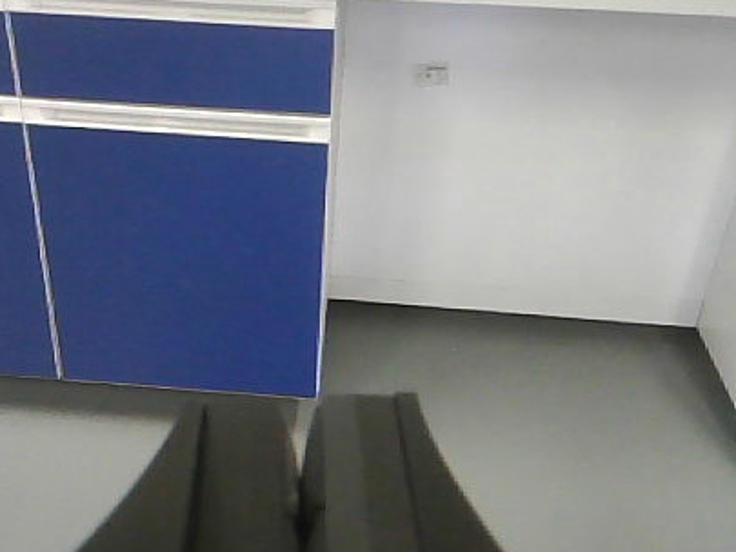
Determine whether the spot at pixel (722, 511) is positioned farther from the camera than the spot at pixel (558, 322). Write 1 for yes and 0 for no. 0
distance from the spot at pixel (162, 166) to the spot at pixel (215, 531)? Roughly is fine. ~107 cm
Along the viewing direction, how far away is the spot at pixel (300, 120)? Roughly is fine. ~108 cm
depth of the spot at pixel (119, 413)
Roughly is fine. ~135 cm
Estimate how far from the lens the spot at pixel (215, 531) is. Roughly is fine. ~9 cm
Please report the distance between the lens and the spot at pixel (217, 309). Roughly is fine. ~123 cm
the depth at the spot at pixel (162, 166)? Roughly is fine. ~112 cm
